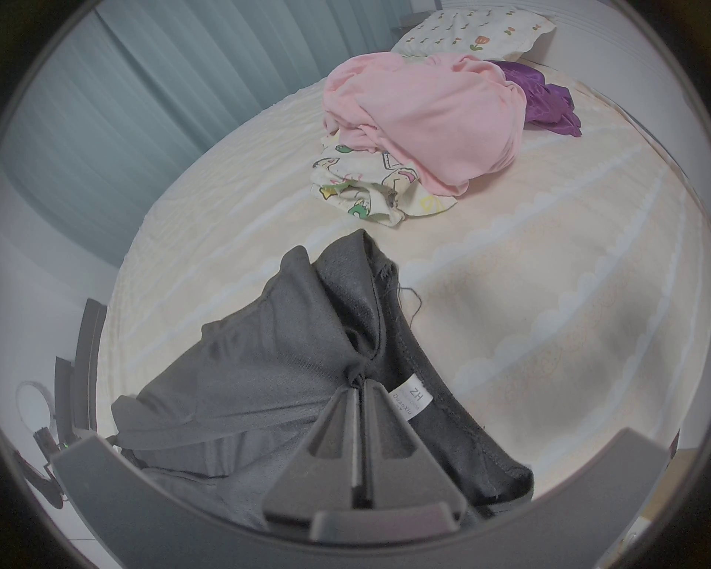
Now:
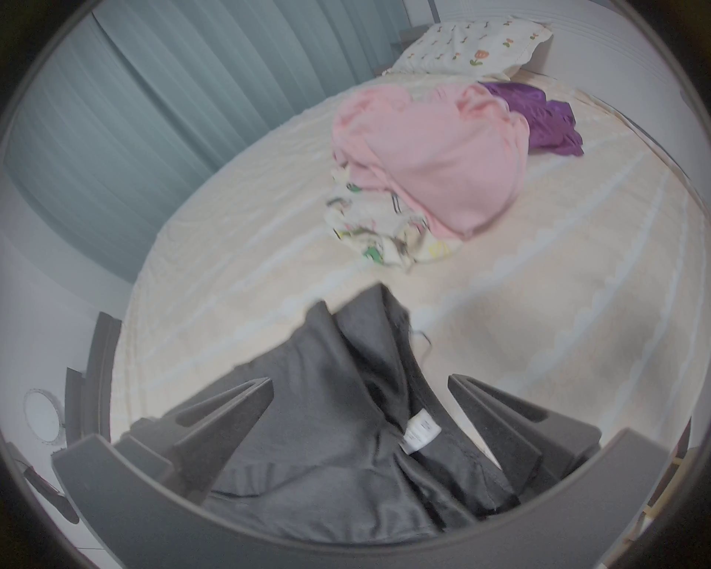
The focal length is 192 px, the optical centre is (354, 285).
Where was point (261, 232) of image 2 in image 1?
[246, 199]
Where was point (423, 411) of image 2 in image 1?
[413, 377]
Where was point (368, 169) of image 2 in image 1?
[358, 129]
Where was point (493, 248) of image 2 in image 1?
[489, 207]
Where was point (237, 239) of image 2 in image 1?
[222, 208]
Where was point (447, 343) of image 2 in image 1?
[440, 301]
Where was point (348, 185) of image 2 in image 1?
[337, 147]
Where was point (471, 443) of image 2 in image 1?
[470, 416]
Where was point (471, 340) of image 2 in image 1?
[467, 298]
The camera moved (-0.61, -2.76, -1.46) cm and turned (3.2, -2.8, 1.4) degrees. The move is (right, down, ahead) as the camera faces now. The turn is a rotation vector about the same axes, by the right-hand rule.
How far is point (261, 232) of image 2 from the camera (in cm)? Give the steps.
Match in image 1: (246, 199)
Lens distortion: too large to triangulate
Depth by eye ≈ 28.8 cm
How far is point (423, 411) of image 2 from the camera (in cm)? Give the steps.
Match in image 1: (413, 377)
Lens distortion: too large to triangulate
Depth by eye ≈ 11.2 cm
